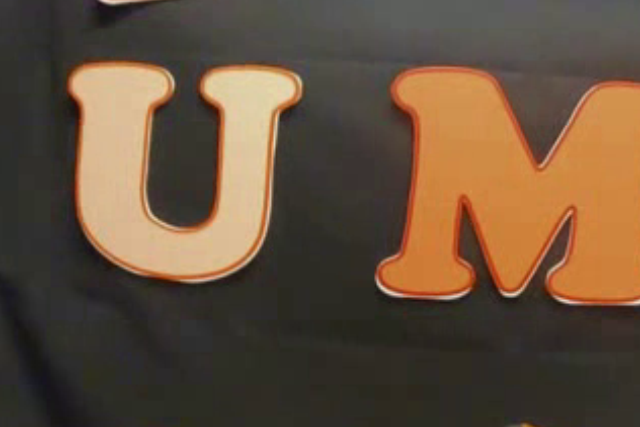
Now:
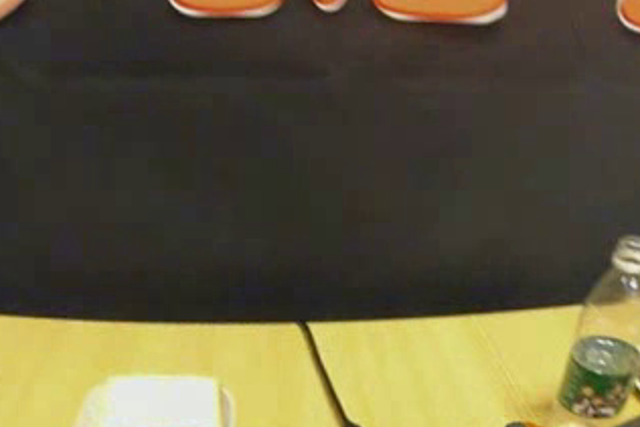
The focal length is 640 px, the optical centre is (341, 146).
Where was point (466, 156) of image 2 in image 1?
[617, 412]
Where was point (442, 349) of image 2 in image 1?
out of view
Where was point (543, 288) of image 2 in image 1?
out of view
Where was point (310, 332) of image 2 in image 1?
out of view
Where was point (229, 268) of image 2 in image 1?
out of view
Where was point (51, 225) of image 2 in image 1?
out of view
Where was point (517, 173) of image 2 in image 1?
out of view
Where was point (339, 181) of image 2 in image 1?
out of view
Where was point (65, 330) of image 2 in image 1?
out of view
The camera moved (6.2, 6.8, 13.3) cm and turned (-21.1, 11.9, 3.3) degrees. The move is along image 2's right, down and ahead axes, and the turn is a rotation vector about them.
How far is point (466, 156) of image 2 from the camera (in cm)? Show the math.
In image 1: (617, 412)
Lens distortion: too large to triangulate
Estimated depth ≈ 73.3 cm
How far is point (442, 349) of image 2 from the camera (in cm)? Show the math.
In image 1: out of view, so can't triangulate
Estimated depth ≈ 68.7 cm
